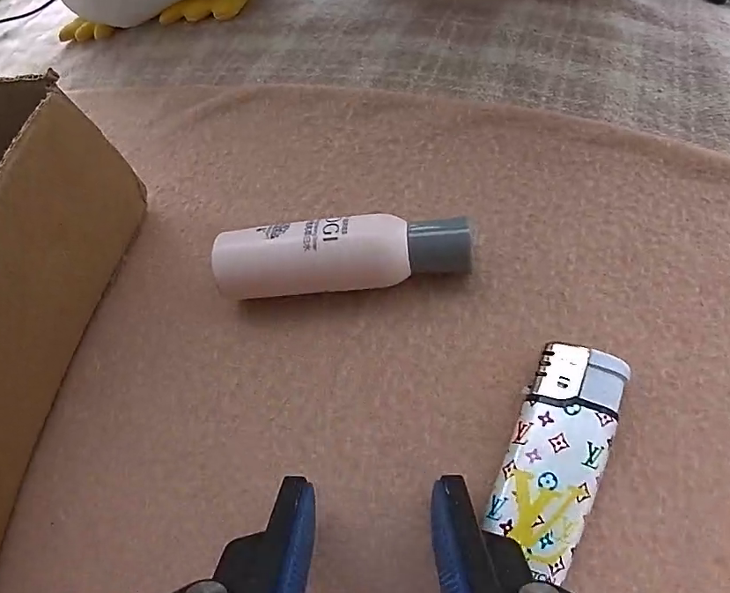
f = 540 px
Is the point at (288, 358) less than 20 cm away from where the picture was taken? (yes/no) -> Yes.
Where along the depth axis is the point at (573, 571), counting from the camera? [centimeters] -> 10.8 cm.
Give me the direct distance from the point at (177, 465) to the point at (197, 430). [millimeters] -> 12 mm.
